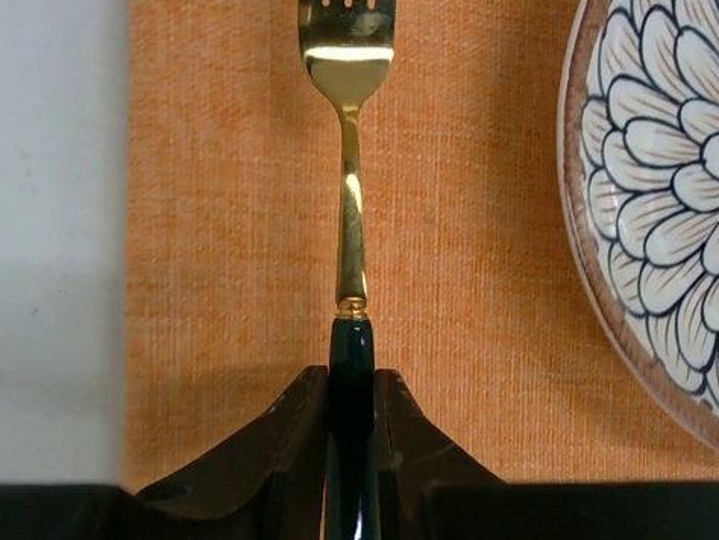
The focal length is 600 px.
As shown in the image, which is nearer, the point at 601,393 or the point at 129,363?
the point at 129,363

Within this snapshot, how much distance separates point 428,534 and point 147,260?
143 mm

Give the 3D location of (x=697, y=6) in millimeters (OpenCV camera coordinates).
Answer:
(109, -85, 192)

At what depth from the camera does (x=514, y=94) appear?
0.191 metres

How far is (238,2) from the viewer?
172 millimetres

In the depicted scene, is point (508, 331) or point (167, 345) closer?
point (167, 345)

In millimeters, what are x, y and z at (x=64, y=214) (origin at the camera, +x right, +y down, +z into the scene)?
(-88, -16, 182)

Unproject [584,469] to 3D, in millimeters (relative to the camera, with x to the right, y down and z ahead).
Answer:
(76, 68, 194)

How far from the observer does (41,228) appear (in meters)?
0.180

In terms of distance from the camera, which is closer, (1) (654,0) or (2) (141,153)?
(2) (141,153)

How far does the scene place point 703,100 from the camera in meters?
0.195

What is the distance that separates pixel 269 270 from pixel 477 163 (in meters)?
0.073

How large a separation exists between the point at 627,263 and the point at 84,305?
0.167 m

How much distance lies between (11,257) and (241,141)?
77 millimetres

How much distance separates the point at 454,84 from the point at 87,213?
0.119 metres

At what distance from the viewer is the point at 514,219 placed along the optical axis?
191mm

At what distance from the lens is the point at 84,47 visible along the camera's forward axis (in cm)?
18.2

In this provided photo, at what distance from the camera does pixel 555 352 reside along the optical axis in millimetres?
193

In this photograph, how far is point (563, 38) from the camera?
0.636ft

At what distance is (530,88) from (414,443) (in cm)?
14.1

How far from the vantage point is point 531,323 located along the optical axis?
192 millimetres
